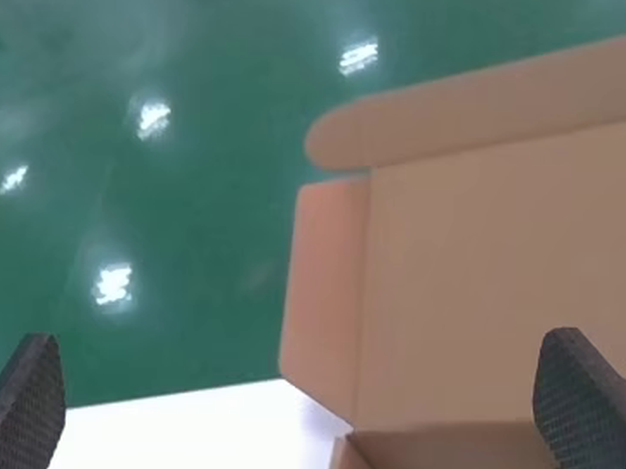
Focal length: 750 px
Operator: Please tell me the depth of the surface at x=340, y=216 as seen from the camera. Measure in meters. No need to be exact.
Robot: 0.49 m.
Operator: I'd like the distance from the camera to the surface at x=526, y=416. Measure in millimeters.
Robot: 379 mm.
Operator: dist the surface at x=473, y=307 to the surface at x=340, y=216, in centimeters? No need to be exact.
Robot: 11 cm.
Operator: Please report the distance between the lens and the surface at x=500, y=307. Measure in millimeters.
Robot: 416 mm.
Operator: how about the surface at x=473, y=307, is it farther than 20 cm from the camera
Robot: Yes.
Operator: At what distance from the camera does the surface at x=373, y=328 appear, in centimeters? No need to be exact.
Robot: 45 cm.
